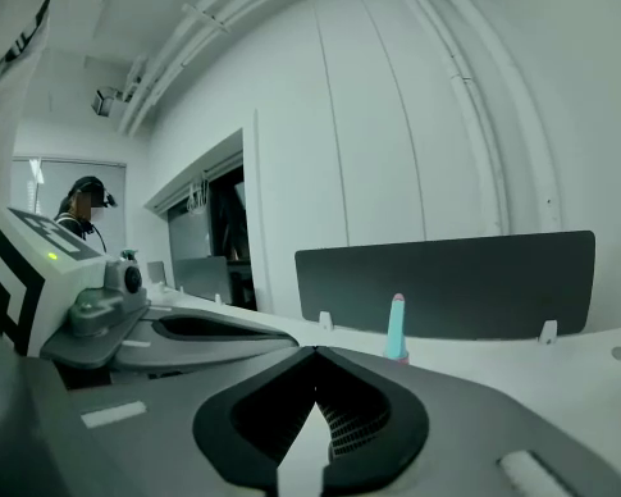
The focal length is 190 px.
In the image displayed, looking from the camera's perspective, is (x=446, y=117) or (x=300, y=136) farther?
(x=300, y=136)

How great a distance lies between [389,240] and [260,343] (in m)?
0.708

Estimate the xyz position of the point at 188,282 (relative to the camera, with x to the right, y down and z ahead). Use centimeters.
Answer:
(-83.8, 23.7, 120.0)

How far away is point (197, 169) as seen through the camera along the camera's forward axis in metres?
1.573

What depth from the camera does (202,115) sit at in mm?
1402

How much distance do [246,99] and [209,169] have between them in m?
0.761

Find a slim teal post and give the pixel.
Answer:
(396, 327)

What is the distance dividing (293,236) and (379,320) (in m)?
0.597

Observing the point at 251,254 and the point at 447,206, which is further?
the point at 251,254

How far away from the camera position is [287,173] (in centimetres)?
95.2

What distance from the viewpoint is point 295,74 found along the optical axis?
0.884m

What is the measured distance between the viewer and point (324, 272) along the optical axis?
1.884 feet

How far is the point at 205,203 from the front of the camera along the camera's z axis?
176.3 centimetres

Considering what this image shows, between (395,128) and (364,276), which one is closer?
(364,276)

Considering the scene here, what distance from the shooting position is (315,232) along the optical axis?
891mm

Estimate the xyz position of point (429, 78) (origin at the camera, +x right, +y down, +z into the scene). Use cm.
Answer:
(49.1, -70.4, 55.5)

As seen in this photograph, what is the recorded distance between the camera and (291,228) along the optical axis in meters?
0.962

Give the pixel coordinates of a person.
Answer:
[83, 208]

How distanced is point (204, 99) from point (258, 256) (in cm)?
165.0
